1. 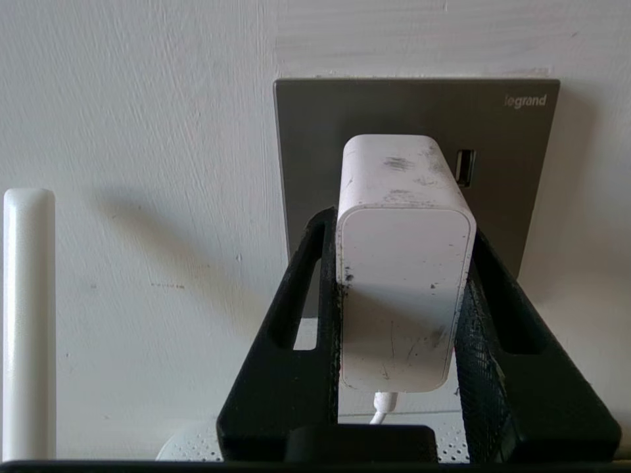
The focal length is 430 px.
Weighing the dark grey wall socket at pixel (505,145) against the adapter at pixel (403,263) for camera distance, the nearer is the adapter.
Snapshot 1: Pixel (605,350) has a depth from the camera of 17.2 centimetres.
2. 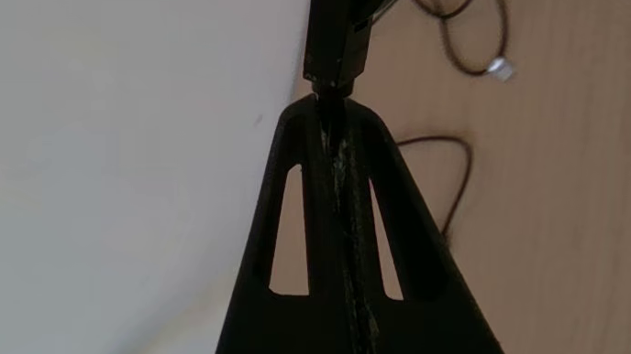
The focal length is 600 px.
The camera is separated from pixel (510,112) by 43.7 centimetres.
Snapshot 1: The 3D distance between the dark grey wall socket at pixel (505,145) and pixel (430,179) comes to 4.8 centimetres.
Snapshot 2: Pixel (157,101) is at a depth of 49.5 centimetres.
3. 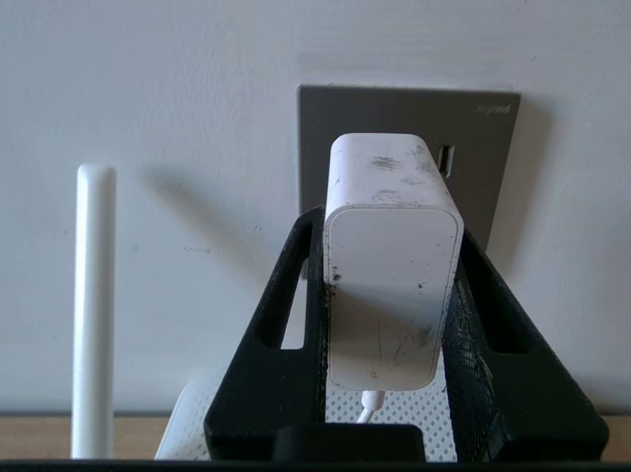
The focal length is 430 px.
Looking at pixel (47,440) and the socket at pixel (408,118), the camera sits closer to the socket at pixel (408,118).
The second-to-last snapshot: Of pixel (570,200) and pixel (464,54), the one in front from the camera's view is pixel (570,200).
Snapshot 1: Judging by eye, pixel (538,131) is 12.9 centimetres from the camera.
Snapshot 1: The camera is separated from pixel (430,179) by 10.0 centimetres.
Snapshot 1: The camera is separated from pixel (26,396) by 14.7 centimetres.
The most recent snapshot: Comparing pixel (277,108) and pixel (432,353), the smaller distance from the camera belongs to pixel (432,353).
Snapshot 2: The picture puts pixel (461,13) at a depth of 48.0 centimetres.
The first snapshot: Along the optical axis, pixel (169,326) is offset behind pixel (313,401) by 11.7 centimetres.
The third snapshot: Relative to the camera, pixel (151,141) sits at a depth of 18.9 centimetres.
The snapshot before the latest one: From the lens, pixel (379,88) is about 52.4 centimetres away.
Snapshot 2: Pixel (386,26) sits 53.0 centimetres from the camera.
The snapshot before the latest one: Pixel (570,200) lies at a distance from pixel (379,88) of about 19.1 centimetres.
